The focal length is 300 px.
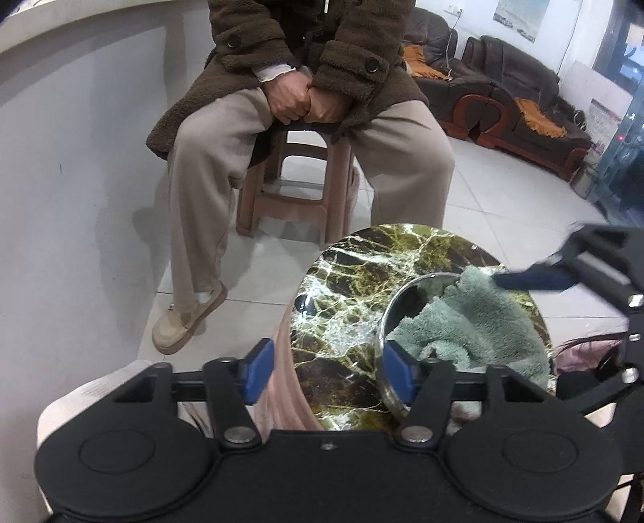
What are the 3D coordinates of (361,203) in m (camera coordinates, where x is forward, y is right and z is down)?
(1.143, 0.123, -0.279)

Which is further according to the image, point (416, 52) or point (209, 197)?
point (416, 52)

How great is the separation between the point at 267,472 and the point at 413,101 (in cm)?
67.4

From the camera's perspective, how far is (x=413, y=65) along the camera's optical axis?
65.54 inches

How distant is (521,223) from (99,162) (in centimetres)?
165.8

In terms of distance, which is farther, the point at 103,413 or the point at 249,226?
the point at 249,226

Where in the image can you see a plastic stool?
(294, 189)

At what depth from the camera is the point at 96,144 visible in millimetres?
396

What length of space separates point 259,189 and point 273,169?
1.018 feet

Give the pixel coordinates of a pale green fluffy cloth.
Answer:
(483, 322)

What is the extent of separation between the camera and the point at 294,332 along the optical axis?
0.248 metres

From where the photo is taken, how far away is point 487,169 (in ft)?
5.215

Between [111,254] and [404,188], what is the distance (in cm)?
63.3

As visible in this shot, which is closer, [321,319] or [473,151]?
[321,319]

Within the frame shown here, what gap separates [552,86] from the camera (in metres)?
1.627

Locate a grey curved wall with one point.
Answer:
(81,161)

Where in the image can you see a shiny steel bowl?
(387, 312)

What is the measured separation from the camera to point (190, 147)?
0.445m

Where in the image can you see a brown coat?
(314,60)

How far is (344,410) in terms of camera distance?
212mm

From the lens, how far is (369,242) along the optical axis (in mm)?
326

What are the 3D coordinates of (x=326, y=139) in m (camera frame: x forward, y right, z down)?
(0.725, -0.009, -0.352)
